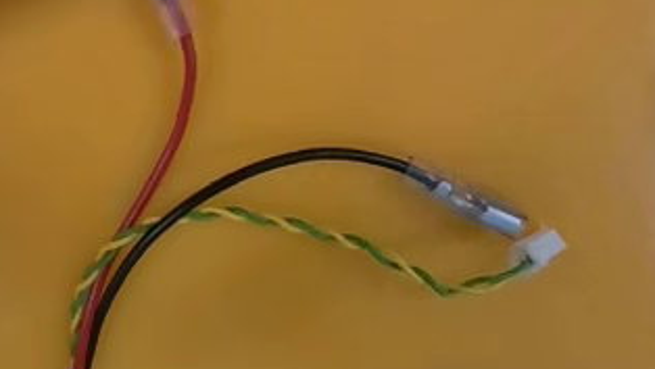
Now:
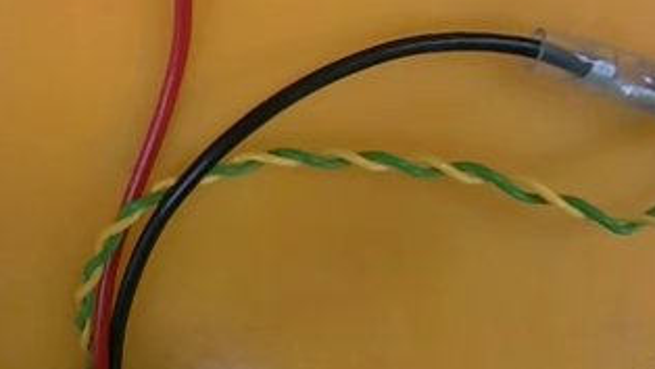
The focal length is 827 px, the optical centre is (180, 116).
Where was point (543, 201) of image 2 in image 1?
[398, 267]
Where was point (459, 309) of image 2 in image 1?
[335, 337]
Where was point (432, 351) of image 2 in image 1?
[313, 365]
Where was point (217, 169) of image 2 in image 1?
[190, 215]
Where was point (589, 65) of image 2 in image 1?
[436, 183]
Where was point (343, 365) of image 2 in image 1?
[250, 367]
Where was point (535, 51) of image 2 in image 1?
[405, 169]
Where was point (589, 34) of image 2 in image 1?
[442, 164]
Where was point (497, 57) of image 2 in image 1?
[380, 169]
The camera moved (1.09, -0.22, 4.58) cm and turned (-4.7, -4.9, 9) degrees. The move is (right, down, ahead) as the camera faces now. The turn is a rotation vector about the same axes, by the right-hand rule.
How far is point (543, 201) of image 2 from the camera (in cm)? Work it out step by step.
Same point in image 1: (398, 267)
Lens distortion: small
Corrected for the turn = (398, 267) rotated by (4.7, 4.9, -9) degrees = (489, 159)
Shift in x = 489 - 543 = -54 px
Pixels from centre = 489 - 180 = 309 px
Depth = (focal length · move right - pixels from centre · move ahead) / shift = (827 · 1.09 - 309 · 4.58) / (-54) = (901.43 - 1415.22) / (-54) = -513.79 / (-54) = 9.5 cm
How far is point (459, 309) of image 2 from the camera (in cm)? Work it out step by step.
Same point in image 1: (335, 337)
Lens distortion: small
Corrected for the turn = (335, 337) rotated by (4.7, 4.9, -9) degrees = (434, 237)
Shift in y = 237 - 309 = -72 px
Pixels from centre = 237 - 116 = 121 px
Depth = (focal length · move down - pixels from centre · move ahead) / shift = (827 · (-0.22) - 121 · 4.58) / (-72) = (-181.94 - 554.18) / (-72) = -736.12 / (-72) = 10.2 cm
